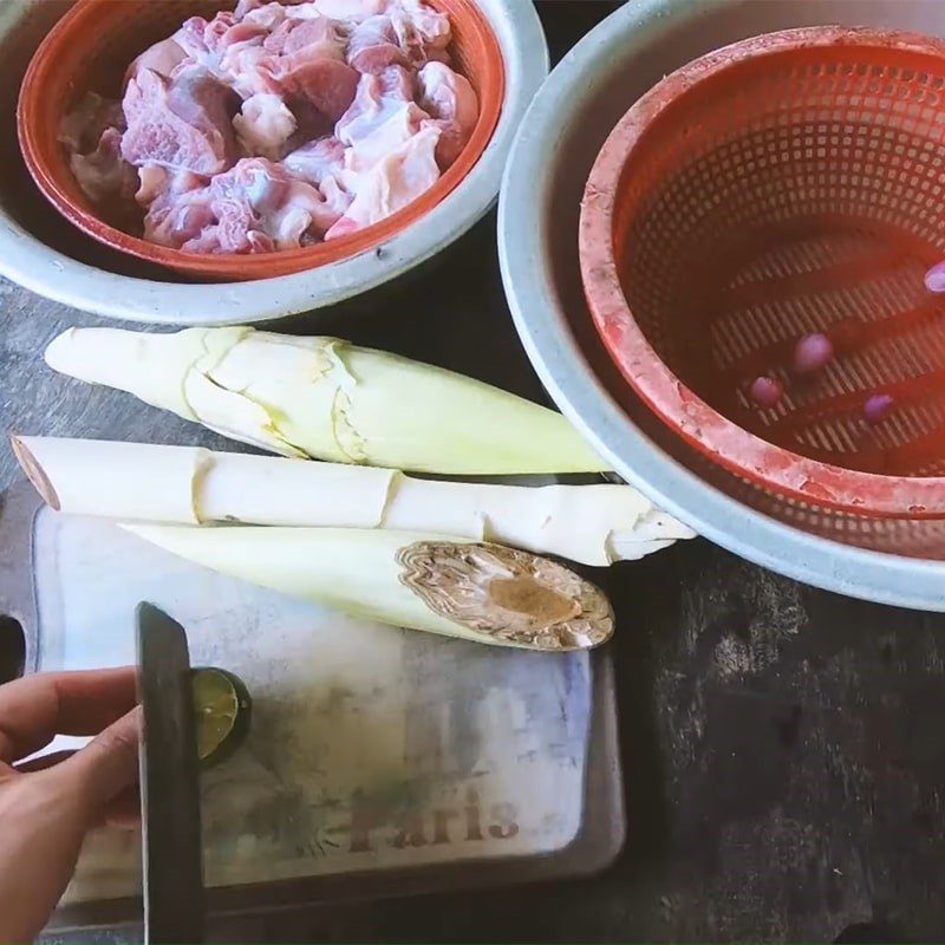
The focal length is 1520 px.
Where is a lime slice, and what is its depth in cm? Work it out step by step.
Location: (219, 714)
Opposite edges: (217, 669), (220, 761)
Apparent span = sqrt((220 - 217)**2 + (761 - 669)**2) = 92 px
Physical span ~ 3.8 cm
Depth = focal length * physical span / apparent span = 1520 * 3.8 / 92 = 62.8 cm
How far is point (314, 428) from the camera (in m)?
0.642
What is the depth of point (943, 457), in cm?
64.9
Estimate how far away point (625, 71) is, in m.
0.660
